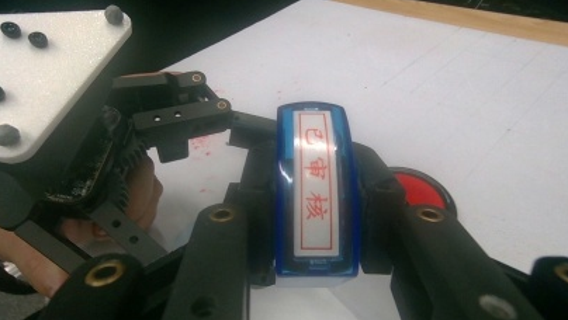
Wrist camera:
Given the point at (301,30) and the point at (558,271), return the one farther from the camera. point at (301,30)
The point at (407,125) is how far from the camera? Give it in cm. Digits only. 26.8
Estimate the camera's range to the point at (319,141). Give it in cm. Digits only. 9.0
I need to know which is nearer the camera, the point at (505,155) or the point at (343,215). point at (343,215)
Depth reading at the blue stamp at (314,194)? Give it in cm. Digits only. 8.4
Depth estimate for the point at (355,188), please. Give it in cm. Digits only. 8.5
